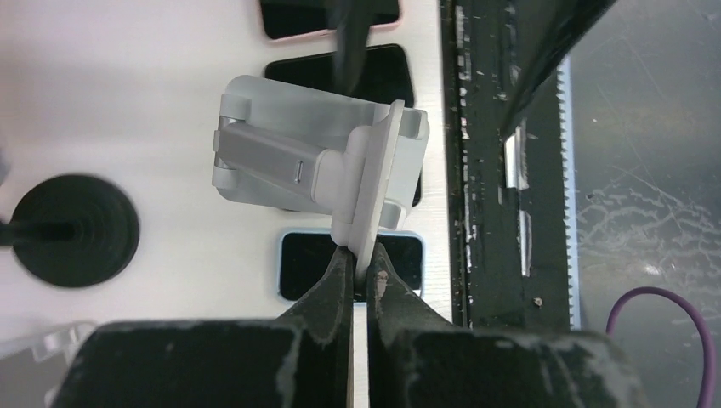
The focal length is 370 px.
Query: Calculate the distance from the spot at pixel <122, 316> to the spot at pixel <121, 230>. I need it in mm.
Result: 88
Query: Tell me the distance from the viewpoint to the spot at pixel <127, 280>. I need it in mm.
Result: 365
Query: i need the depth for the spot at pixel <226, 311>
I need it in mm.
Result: 374
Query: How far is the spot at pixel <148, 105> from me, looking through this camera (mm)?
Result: 370
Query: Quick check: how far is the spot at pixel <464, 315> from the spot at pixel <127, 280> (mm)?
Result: 351
